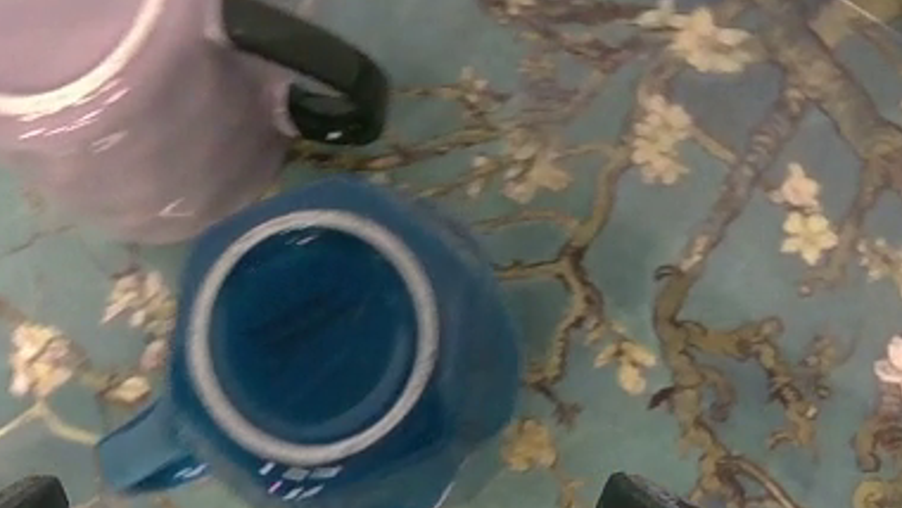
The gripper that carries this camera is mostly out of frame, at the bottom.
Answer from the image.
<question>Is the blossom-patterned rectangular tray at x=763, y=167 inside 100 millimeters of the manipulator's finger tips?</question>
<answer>No</answer>
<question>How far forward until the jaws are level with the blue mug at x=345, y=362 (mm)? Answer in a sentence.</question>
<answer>Measured along the approach axis, the fingertips are short of the blue mug at x=345, y=362 by 33 millimeters.</answer>
